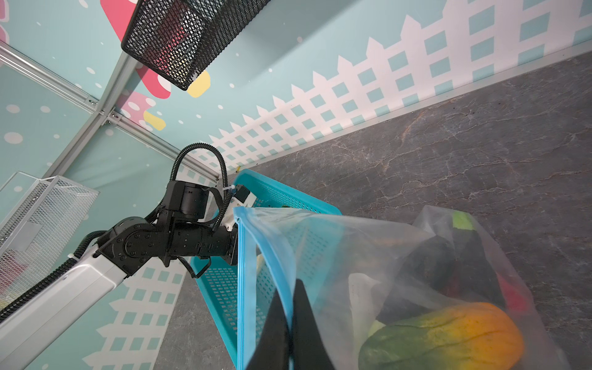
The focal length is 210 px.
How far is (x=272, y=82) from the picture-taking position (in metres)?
0.487

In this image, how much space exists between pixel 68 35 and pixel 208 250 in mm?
581

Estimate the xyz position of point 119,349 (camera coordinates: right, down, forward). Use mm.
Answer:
(-498, 469, 601)

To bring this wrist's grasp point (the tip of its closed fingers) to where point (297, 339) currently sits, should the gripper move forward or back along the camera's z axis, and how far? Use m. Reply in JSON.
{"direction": "back", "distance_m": 0.031}

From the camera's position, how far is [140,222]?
1.081 ft

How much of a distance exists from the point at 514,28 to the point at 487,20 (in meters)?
0.047

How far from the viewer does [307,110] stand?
535 mm

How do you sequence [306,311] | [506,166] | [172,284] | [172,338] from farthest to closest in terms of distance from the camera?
[172,284] → [172,338] → [506,166] → [306,311]

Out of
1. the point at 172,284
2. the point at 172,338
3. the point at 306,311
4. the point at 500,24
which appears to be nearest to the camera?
the point at 306,311

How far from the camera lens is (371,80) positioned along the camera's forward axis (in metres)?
0.438

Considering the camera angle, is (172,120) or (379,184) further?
(172,120)

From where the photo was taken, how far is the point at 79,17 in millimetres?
446

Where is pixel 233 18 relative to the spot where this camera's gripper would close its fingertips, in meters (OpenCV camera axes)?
(-0.061, -0.212, 0.131)

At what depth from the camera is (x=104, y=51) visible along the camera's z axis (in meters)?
0.503

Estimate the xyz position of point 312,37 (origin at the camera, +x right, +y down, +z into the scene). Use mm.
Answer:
(41, -246, 390)

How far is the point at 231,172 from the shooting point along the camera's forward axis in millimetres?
859

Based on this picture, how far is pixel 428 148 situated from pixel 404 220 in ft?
0.439

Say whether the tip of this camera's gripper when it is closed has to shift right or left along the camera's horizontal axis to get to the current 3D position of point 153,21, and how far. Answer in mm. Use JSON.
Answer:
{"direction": "left", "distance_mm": 161}

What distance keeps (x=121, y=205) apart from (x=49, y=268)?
0.788 ft

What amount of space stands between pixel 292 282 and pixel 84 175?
0.809m

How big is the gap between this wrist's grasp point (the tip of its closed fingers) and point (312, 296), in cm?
8.3

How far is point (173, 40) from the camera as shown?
275mm

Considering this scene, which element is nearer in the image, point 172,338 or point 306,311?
point 306,311

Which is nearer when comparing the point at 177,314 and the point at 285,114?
the point at 285,114

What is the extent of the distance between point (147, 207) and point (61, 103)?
0.365 meters

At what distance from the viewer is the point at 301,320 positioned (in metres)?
0.069

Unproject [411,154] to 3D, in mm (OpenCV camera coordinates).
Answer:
(228, -40, 390)
